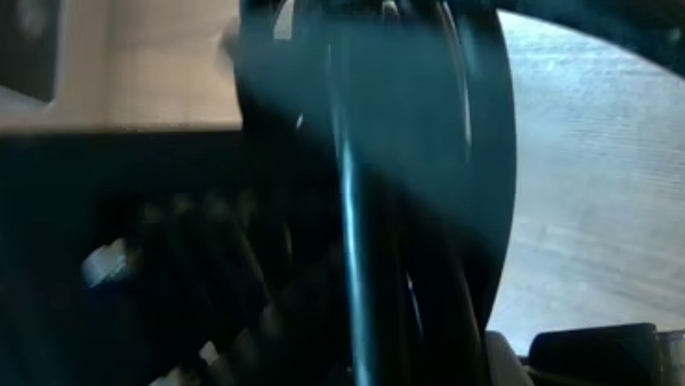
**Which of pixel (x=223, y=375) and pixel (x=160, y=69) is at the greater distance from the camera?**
Pixel (x=160, y=69)

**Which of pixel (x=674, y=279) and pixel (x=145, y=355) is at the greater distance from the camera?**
Pixel (x=674, y=279)

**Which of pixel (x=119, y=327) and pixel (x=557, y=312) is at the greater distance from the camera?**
Pixel (x=557, y=312)

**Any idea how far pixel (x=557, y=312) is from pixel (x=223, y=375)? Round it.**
27 centimetres

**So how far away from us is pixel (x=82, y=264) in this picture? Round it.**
10 centimetres

